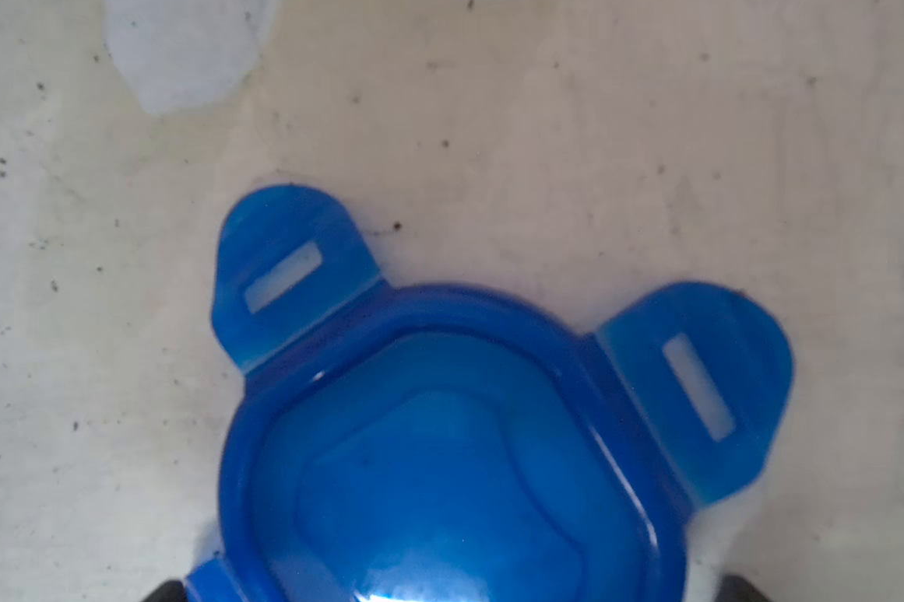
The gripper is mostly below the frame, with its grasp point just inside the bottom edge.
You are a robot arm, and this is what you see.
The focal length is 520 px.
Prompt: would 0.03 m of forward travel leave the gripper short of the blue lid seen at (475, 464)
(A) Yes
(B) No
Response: B

